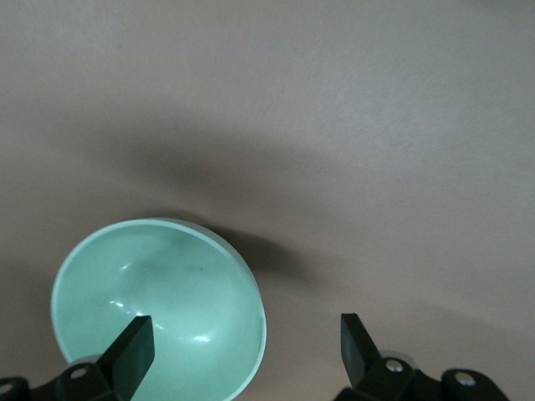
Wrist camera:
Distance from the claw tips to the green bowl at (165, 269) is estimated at 3.9 inches.
